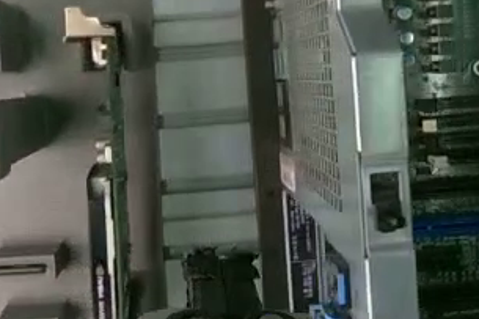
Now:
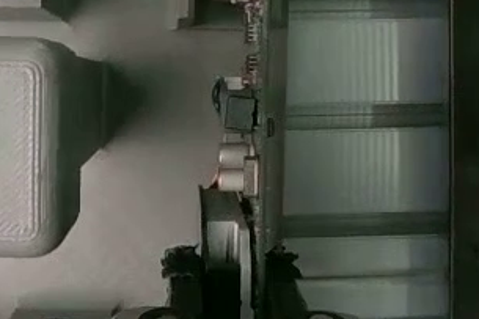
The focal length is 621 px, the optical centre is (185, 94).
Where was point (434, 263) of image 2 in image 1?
[248, 204]
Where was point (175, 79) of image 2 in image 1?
[88, 103]
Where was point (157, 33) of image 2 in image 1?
[76, 76]
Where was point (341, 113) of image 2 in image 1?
[192, 117]
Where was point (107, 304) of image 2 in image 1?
[57, 241]
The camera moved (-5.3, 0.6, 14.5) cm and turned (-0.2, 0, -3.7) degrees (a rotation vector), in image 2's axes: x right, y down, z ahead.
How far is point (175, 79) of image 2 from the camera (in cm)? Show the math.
In image 1: (88, 103)
Lens distortion: small
Without the rotation = (88, 103) rotated by (0.2, 0, 3.7) degrees = (88, 95)
Parallax in x = 88 - 175 = -87 px
Pixels from centre = 88 - 185 = -97 px
Depth = (focal length * move right - pixels from centre * move ahead) / parallax = (621 * (-5.3) - (-97) * 14.5) / (-87) = (-3291.3 - (-1406.5)) / (-87) = -1884.8 / (-87) = 21.7 cm
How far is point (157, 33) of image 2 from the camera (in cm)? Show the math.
In image 1: (76, 76)
Lens distortion: small
Without the rotation = (76, 76) rotated by (0.2, 0, 3.7) degrees = (77, 67)
Parallax in x = 77 - 157 = -80 px
Pixels from centre = 77 - 185 = -108 px
Depth = (focal length * move right - pixels from centre * move ahead) / parallax = (621 * (-5.3) - (-108) * 14.5) / (-80) = (-3291.3 - (-1566)) / (-80) = -1725.3 / (-80) = 21.6 cm
